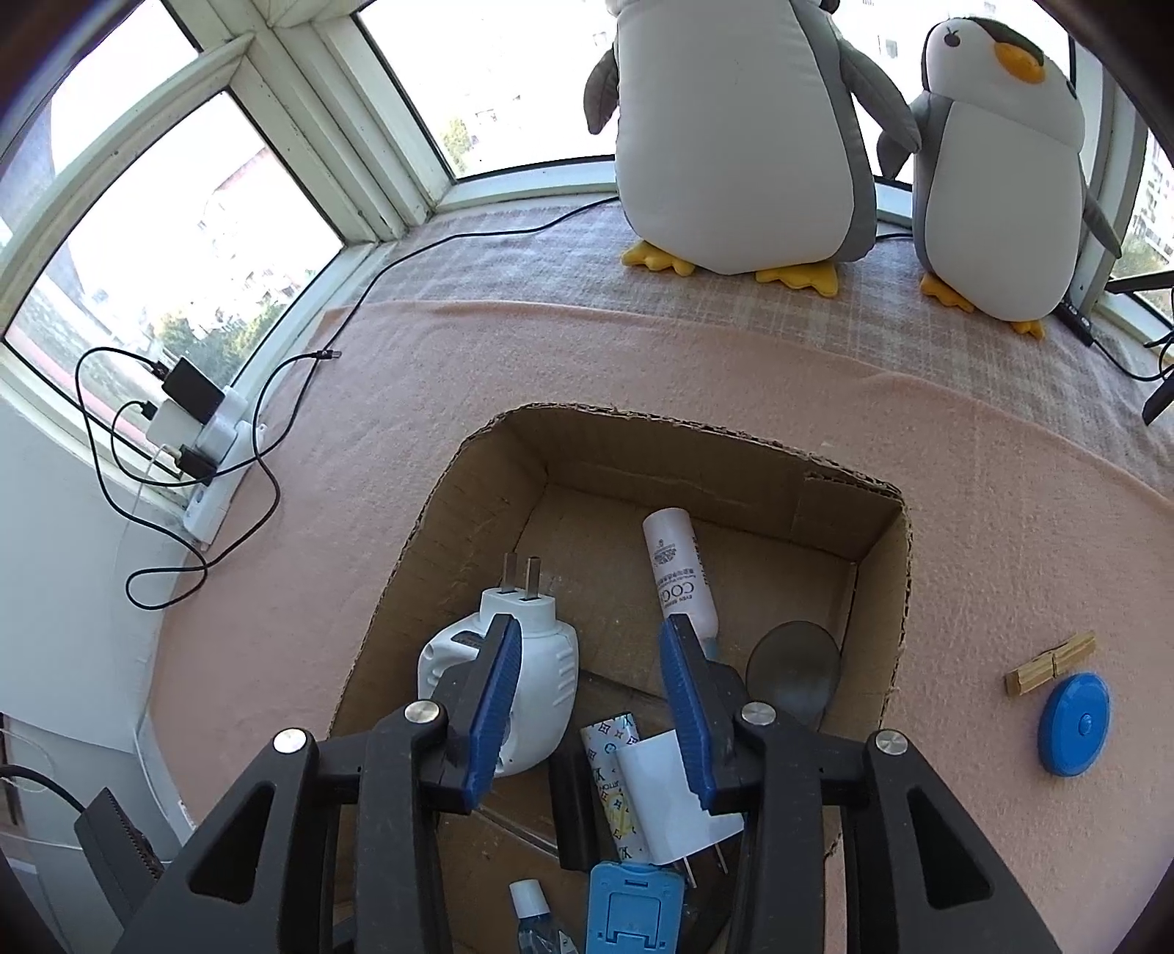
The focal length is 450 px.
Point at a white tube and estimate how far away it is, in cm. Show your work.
Position in the image: (679, 571)
Endpoints: (658, 590), (706, 579)
Size in the image = sqrt((706 - 658)^2 + (590 - 579)^2) = 49 px
Physical size ≈ 1.9 cm
Distance from the camera = focal length * physical size / size in the image = 450 * 1.9 / 49 = 17.4 cm
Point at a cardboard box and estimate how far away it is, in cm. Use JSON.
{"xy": [797, 538], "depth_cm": 17.4}
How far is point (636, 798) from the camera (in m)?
0.128
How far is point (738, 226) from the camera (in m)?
0.225
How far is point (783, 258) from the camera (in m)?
0.234
